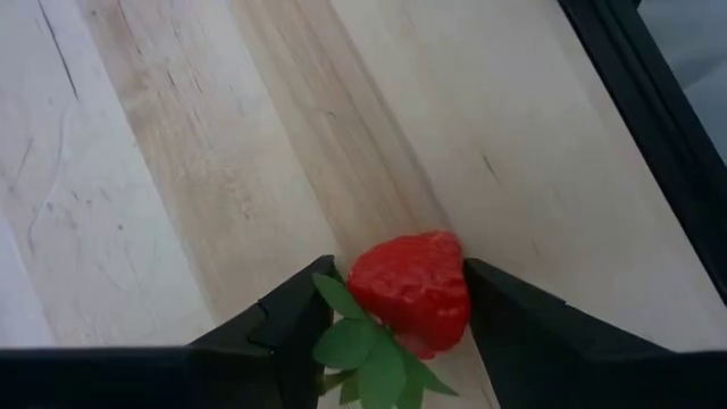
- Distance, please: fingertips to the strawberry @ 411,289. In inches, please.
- The strawberry @ 411,289 is 1.0 inches away.
